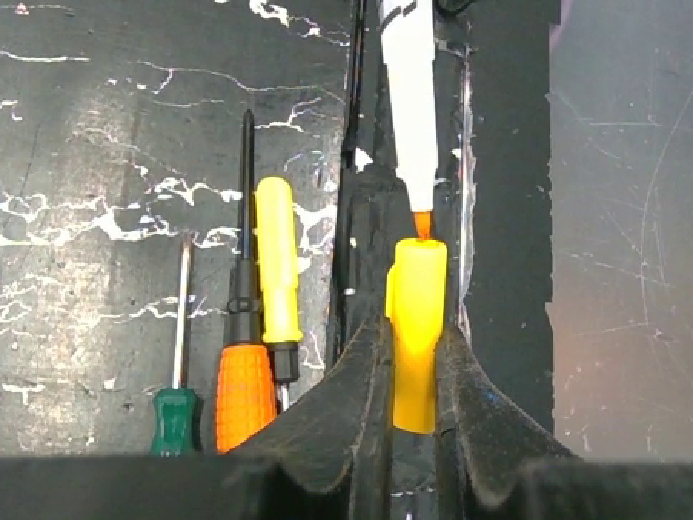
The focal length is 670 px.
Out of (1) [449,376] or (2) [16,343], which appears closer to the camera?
(1) [449,376]

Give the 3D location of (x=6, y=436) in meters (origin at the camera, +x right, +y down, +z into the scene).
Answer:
(-0.143, 0.075, 0.300)

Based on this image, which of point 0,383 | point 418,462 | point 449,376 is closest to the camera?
point 449,376

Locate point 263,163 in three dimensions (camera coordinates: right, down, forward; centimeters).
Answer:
(-4.1, -4.9, 34.9)

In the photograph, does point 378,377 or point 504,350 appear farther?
point 504,350

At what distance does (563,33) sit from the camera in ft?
1.335

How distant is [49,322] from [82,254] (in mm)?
33

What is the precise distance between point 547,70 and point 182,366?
272 millimetres

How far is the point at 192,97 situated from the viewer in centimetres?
34.9

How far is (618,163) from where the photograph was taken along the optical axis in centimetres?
39.6

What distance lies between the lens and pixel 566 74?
0.401m

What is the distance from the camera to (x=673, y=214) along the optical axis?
397 mm

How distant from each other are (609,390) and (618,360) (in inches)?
0.72

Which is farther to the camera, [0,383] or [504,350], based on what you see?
[504,350]

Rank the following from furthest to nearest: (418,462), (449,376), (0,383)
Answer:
(418,462) > (0,383) > (449,376)

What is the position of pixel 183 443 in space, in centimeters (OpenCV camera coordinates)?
(-6.9, 7.9, 29.7)

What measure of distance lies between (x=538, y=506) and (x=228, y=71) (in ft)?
1.147

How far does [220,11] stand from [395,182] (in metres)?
0.130

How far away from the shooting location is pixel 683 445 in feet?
1.197

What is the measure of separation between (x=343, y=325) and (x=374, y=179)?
81 mm

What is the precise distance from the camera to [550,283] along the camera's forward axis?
0.368 meters

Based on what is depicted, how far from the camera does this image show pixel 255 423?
29.7 centimetres

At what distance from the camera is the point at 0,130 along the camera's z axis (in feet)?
1.070
